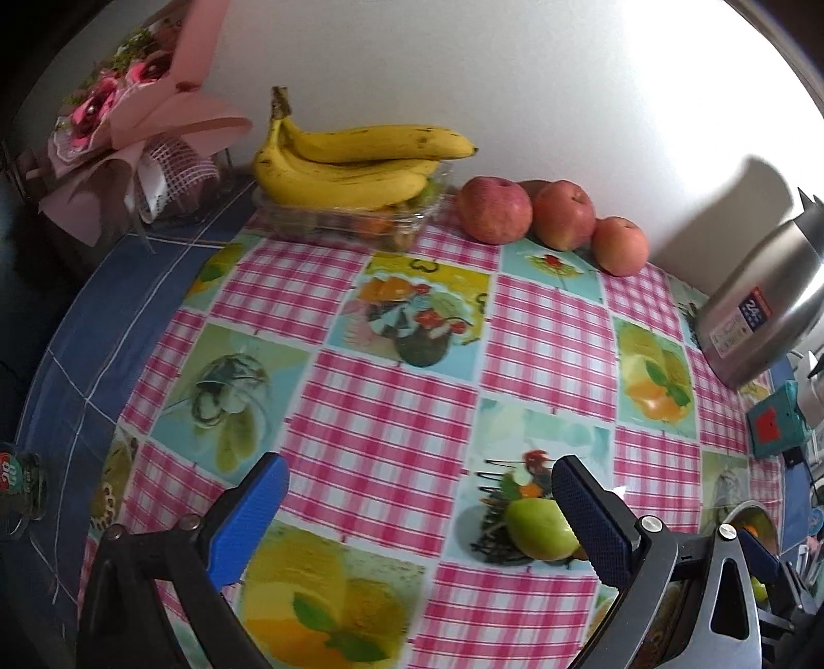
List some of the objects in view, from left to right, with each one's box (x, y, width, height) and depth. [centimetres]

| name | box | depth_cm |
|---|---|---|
| clear plastic container | [253, 163, 199, 90] | 27.3 |
| yellow banana | [253, 87, 174, 123] | 23.8 |
| yellow banana | [281, 146, 158, 35] | 27.3 |
| yellow banana | [284, 118, 192, 45] | 24.3 |
| red apple | [457, 177, 76, 67] | 27.1 |
| green pear | [505, 498, 74, 63] | 15.7 |
| red apple | [533, 180, 62, 71] | 27.9 |
| red apple | [591, 217, 58, 60] | 27.7 |

